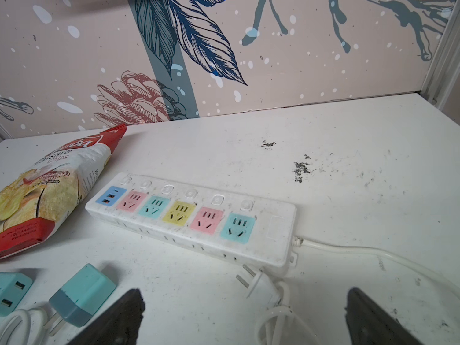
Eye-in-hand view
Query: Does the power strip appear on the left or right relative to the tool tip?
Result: Left, as far as I can tell.
